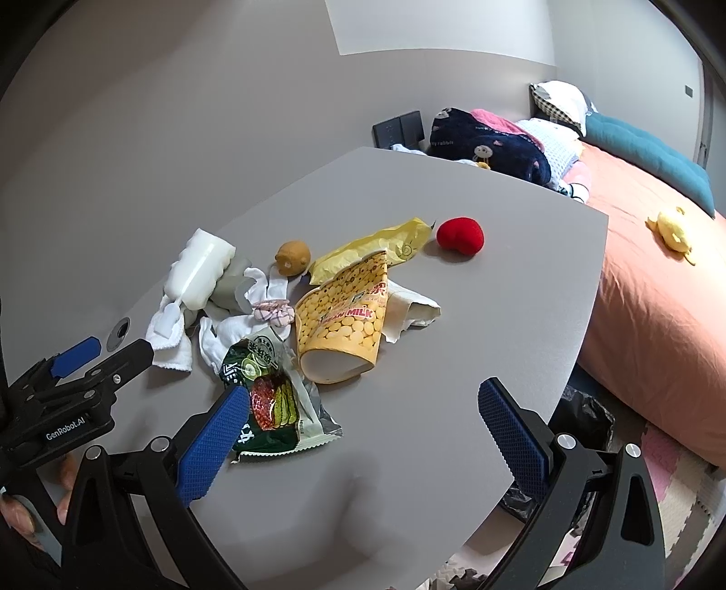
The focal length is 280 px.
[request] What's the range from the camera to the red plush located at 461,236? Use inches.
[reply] approx. 10.0 in
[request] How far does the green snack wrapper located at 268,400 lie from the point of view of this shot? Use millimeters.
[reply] approx. 183 mm
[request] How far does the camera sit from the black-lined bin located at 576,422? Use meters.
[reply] approx. 0.585 m
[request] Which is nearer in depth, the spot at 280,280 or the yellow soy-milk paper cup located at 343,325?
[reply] the yellow soy-milk paper cup located at 343,325
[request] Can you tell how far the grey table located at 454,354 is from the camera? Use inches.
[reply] approx. 7.9 in
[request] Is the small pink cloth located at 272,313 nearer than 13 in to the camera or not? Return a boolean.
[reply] true
